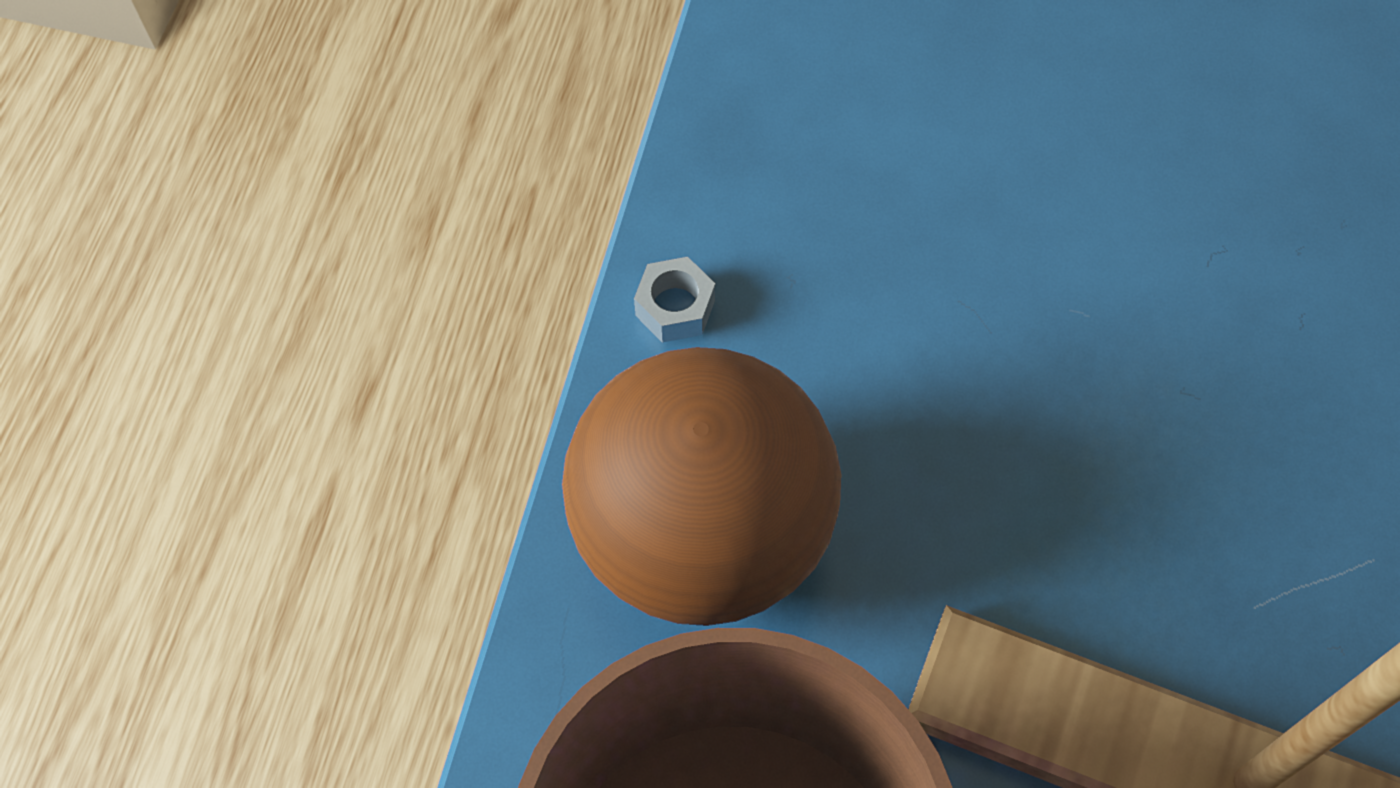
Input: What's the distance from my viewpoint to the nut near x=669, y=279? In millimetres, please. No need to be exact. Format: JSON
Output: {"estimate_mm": 460}
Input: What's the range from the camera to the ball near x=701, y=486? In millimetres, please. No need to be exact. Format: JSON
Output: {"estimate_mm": 371}
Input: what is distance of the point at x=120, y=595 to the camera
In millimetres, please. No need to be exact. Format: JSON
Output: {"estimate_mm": 1277}
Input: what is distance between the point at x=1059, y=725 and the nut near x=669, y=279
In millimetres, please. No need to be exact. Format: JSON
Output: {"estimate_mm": 157}
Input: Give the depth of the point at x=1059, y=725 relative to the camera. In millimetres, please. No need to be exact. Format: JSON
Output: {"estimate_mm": 401}
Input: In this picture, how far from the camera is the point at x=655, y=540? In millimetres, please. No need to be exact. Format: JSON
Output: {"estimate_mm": 374}
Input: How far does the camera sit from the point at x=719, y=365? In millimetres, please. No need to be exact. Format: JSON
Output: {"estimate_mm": 388}
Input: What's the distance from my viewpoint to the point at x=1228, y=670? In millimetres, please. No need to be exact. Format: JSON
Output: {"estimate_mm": 418}
